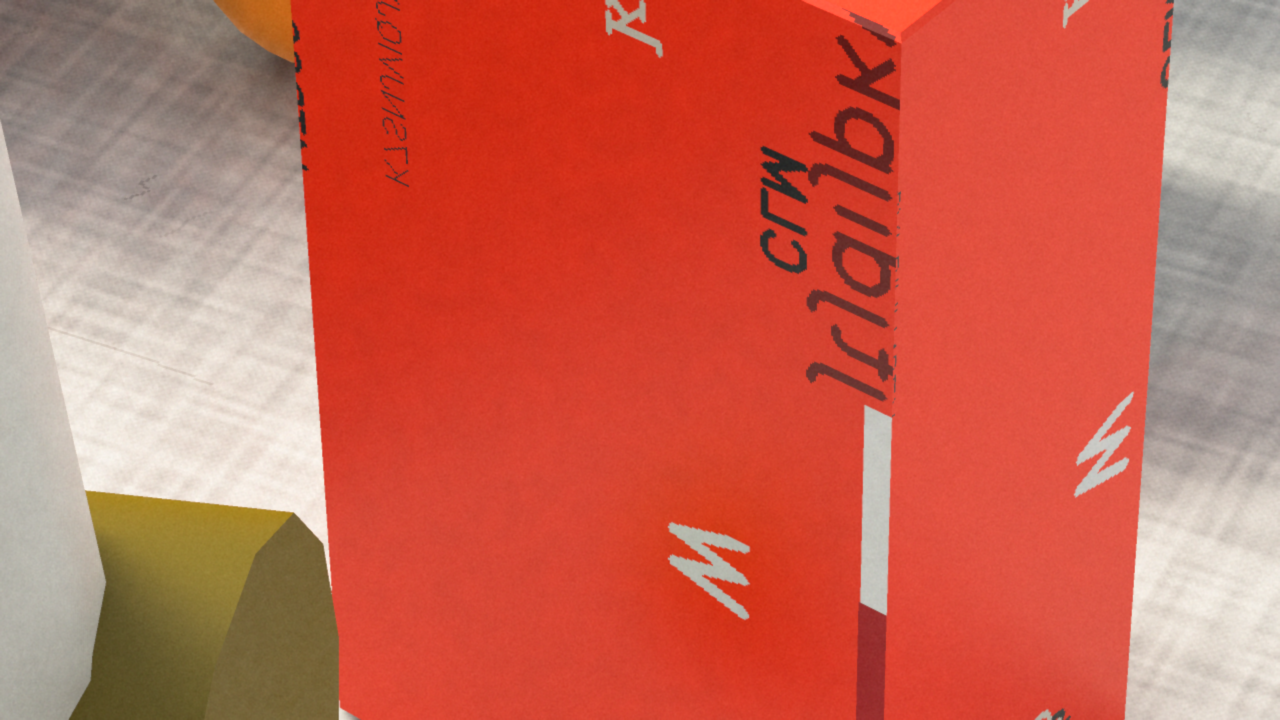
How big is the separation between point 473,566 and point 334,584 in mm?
33

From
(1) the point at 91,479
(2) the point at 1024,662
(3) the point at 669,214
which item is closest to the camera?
(3) the point at 669,214

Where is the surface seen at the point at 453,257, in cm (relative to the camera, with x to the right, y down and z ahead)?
(-2.6, -1.4, 67.4)

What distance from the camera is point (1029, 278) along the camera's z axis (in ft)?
2.129

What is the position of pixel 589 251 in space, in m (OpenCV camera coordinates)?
(-0.007, -0.014, 0.654)

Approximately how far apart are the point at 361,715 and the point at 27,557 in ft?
1.060

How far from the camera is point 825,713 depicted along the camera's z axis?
0.674m

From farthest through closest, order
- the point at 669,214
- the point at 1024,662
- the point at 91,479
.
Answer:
the point at 91,479
the point at 1024,662
the point at 669,214

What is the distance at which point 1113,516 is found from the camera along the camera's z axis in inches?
27.61

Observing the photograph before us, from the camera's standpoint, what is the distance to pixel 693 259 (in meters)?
0.641

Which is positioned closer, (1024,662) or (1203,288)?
(1024,662)

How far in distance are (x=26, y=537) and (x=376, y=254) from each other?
26.2cm

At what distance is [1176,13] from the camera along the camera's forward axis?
2.926 ft

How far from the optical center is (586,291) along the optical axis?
0.659 metres

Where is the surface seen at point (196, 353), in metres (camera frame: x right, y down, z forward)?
(-0.074, -0.001, 0.819)

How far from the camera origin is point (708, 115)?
62.5 cm

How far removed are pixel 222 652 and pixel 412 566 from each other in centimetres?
26.8

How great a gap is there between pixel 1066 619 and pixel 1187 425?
106 millimetres

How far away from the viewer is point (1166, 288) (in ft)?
2.721

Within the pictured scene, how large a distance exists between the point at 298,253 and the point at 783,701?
0.191m

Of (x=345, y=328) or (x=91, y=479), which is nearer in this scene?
(x=345, y=328)

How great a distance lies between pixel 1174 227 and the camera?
2.764 ft
